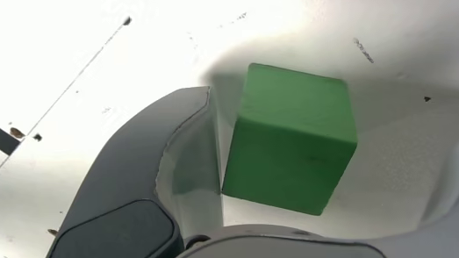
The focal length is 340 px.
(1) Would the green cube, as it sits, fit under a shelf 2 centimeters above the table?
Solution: no
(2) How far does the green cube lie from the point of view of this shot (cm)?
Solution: 11 centimeters
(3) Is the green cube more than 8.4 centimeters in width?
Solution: no
